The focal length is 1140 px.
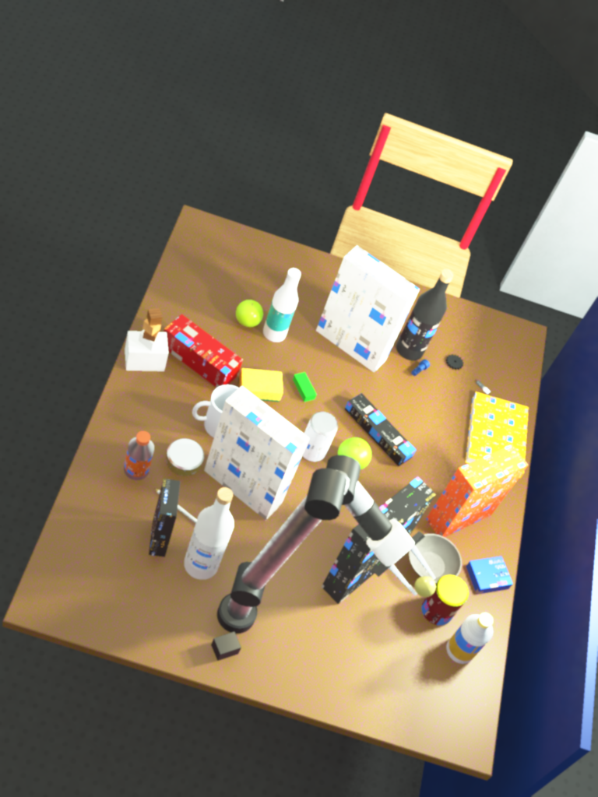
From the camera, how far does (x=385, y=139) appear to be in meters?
3.562

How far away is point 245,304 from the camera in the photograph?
113.28 inches

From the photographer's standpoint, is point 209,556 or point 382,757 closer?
point 209,556

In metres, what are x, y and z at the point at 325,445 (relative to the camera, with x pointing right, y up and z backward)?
(0.063, -0.110, -2.670)

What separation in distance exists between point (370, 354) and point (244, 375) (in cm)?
33.8

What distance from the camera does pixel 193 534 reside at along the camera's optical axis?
2.383 meters

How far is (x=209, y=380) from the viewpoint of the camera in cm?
278.2

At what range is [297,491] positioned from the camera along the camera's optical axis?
104.87 inches

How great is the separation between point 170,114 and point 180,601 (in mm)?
2650

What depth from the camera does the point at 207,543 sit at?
7.711 feet

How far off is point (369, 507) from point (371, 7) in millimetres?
3775

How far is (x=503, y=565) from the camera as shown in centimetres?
264.2

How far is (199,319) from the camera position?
2895 mm

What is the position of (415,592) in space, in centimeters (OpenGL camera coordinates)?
(22.1, -37.0, -217.7)

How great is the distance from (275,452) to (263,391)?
14.67 inches

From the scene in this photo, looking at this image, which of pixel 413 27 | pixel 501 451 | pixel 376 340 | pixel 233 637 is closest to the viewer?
pixel 233 637

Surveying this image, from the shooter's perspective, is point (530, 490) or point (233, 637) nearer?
point (233, 637)

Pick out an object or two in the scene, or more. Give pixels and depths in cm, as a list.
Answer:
- gear (454,362): 299.8 cm
- block (304,387): 281.9 cm
